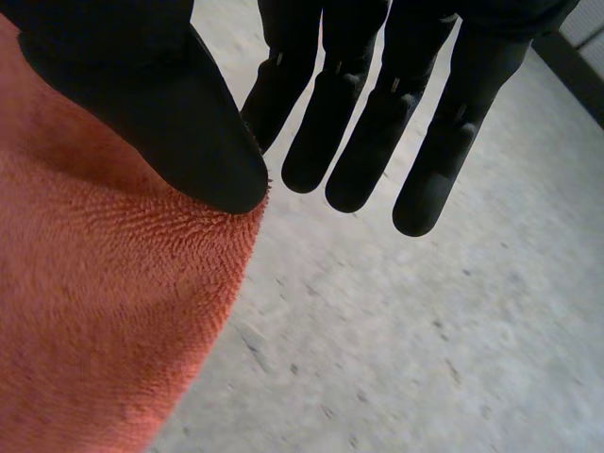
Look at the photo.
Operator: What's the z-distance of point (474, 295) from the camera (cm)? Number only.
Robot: 67.7
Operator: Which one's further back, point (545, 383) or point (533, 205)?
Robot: point (533, 205)
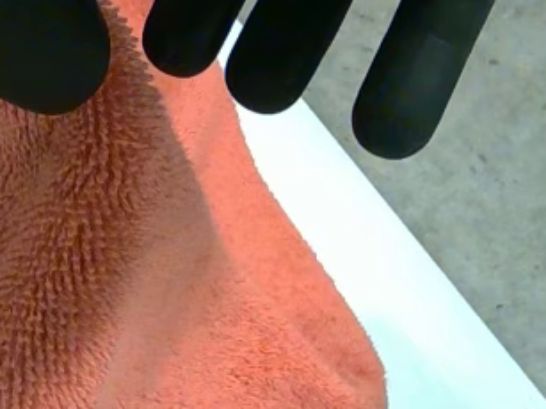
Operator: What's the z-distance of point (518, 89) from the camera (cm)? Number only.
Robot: 57.8
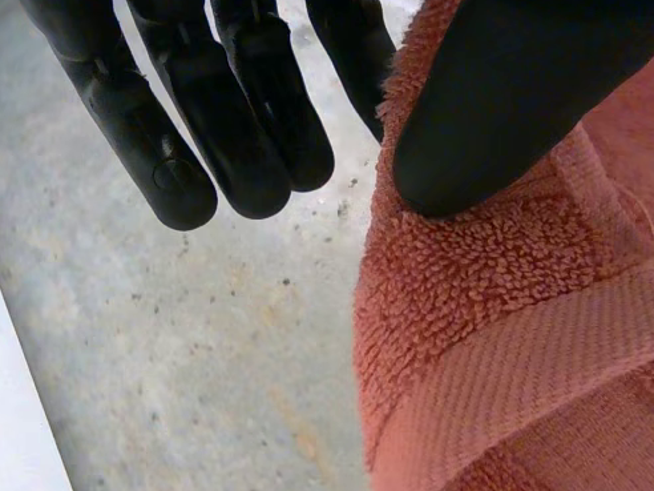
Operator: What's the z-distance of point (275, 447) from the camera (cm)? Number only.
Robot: 50.5
